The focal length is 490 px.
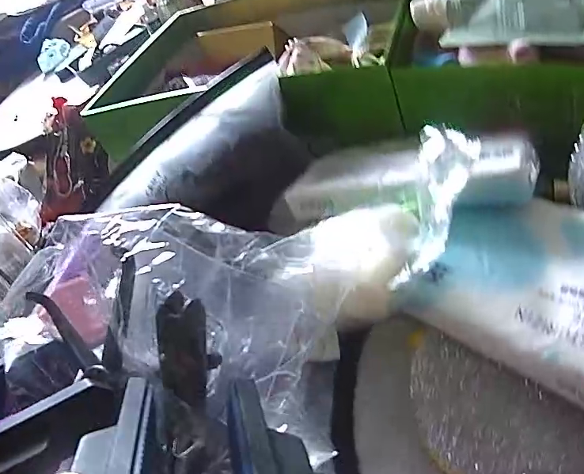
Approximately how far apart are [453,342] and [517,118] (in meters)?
0.15

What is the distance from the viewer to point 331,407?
21.8 centimetres

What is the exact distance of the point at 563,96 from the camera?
0.788 ft

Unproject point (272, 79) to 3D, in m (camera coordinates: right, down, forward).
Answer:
(-0.010, -0.100, 0.297)

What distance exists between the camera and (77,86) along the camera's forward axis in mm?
1065

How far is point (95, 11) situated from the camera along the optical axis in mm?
1197

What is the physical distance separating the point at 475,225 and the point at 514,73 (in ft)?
0.32

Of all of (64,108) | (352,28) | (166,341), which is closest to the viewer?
(166,341)

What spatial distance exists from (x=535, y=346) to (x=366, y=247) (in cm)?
7.9

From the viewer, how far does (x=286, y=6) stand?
463mm

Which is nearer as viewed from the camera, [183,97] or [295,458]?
[295,458]

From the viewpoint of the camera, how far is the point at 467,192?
8.75 inches

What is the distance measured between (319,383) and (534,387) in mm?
104

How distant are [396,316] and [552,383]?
3.78 inches

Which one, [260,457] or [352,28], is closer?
[260,457]

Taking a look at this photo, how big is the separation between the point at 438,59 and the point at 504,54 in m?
0.05

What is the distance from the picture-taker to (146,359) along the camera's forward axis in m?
0.12

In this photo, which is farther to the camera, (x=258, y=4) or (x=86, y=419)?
(x=258, y=4)

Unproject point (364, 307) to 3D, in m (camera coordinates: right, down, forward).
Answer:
(0.030, 0.028, 0.194)

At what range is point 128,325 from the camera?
0.405 ft

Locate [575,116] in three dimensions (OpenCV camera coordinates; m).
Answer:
(0.170, -0.071, 0.245)

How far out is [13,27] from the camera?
1.42m

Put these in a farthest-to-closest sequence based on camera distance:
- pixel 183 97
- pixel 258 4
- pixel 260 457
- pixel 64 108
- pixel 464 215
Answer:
pixel 64 108, pixel 258 4, pixel 183 97, pixel 464 215, pixel 260 457
